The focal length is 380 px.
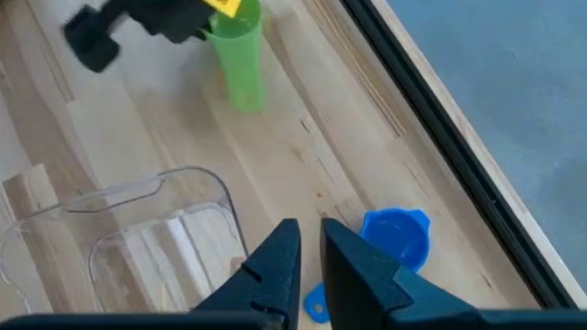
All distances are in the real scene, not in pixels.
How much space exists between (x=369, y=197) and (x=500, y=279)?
0.476 ft

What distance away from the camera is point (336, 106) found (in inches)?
15.75

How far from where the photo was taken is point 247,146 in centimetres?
38.7

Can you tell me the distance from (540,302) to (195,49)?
427 millimetres

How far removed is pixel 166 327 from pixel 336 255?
0.186 feet

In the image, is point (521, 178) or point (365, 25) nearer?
point (365, 25)

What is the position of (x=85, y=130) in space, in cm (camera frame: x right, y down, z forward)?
(-21.7, -3.7, 38.4)

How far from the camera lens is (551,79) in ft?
4.469

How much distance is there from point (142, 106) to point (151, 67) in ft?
0.151

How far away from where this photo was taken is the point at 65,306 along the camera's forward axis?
0.345m

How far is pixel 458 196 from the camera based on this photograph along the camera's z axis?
0.383 metres

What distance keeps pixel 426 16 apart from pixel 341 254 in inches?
59.44

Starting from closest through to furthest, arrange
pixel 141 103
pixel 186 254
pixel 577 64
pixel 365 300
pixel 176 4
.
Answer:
pixel 365 300, pixel 176 4, pixel 186 254, pixel 141 103, pixel 577 64

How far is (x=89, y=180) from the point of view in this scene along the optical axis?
37.3 centimetres

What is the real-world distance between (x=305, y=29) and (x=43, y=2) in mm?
298

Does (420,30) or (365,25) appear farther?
(420,30)

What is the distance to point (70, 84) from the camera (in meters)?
0.395

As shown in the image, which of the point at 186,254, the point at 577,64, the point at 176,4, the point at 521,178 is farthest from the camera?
the point at 577,64

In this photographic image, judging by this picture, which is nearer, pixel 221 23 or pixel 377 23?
pixel 221 23

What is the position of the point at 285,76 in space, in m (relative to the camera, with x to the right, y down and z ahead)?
(-0.009, -0.095, 0.406)

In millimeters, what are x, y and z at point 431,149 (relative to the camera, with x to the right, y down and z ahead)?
(140, -15, 393)

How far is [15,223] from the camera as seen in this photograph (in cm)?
36.0

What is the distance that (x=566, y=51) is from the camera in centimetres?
138.9
